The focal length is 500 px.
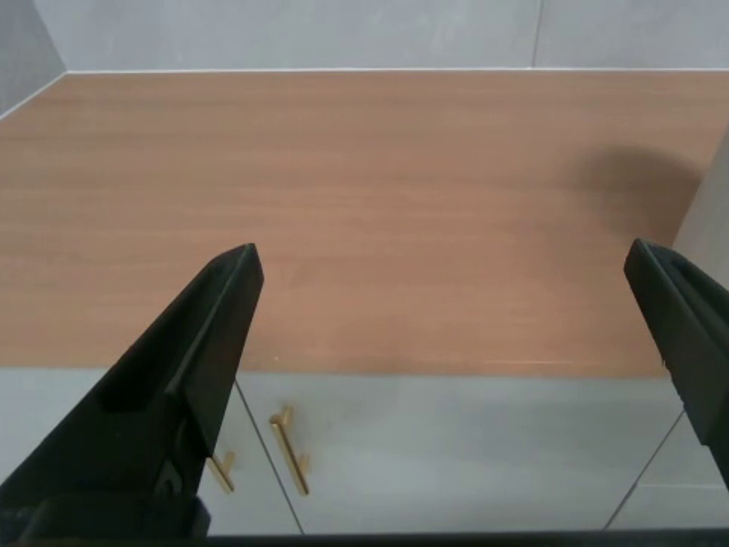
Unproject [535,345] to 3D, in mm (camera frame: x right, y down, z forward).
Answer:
(130, 55, 368)

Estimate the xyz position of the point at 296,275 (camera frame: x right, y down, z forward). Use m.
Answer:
(-0.060, 0.002, 0.448)

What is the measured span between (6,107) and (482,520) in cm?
88.2

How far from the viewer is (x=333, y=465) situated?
1.685 feet

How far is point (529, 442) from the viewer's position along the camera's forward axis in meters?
0.454

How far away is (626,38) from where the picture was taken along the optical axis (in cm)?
73.1

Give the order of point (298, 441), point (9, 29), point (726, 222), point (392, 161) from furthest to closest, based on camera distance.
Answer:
point (9, 29) > point (392, 161) > point (298, 441) > point (726, 222)

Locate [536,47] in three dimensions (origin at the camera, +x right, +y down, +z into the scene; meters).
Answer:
(0.271, -0.356, 0.761)

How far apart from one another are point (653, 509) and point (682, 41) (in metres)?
0.682

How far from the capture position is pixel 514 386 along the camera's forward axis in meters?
0.381

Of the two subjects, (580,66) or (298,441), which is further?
(580,66)

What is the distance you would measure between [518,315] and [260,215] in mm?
280

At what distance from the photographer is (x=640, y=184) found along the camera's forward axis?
1.704 feet

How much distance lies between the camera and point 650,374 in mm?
341

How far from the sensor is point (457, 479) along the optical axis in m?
0.527

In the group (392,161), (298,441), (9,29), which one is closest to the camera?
(298,441)

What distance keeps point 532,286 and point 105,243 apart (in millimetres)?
406

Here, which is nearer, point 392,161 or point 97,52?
point 392,161

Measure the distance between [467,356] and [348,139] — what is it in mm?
366

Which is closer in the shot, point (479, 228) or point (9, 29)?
point (479, 228)

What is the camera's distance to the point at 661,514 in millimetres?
582

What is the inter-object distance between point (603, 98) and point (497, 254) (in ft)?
1.322

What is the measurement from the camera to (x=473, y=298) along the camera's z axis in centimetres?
41.0
